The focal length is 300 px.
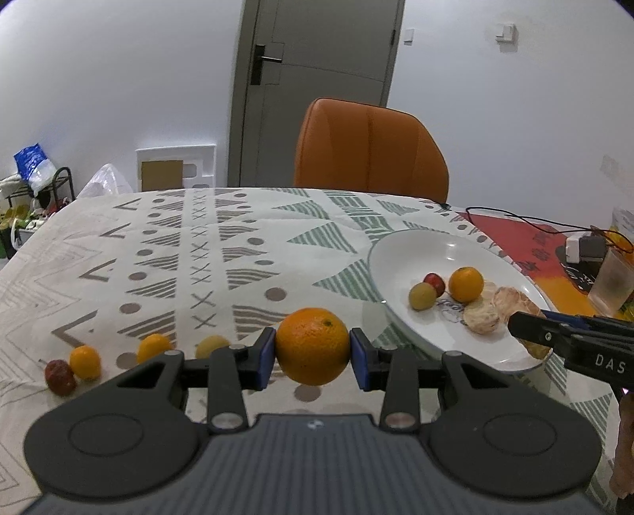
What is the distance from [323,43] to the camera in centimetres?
126.5

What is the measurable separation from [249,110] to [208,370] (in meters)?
1.588

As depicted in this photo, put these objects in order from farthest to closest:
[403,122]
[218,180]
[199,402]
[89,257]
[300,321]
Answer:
[218,180] → [403,122] → [89,257] → [199,402] → [300,321]

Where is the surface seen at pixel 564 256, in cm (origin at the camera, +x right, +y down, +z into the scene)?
(55.3, -1.8, 48.0)

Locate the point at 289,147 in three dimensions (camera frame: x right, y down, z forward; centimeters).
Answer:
(-14.2, -66.0, 157.1)

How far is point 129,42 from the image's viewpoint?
0.965 m

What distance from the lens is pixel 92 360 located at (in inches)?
5.89

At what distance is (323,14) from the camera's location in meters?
1.160

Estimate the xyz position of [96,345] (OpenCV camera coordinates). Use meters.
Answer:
(-0.164, 0.061, 0.171)

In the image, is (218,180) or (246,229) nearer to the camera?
(246,229)

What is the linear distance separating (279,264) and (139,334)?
148mm

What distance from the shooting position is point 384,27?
1.258m

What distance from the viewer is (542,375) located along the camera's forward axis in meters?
0.208

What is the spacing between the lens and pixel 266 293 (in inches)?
9.78

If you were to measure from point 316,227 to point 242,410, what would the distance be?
1.025 ft

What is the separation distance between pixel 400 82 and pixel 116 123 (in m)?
1.590

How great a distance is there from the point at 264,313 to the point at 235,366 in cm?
14.7

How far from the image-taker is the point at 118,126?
3.964 feet

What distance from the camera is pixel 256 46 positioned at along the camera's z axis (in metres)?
1.196

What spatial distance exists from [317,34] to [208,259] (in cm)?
155.4

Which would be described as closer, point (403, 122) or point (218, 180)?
point (403, 122)

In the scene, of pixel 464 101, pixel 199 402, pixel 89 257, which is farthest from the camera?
pixel 464 101

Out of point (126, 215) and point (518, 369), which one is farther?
point (126, 215)
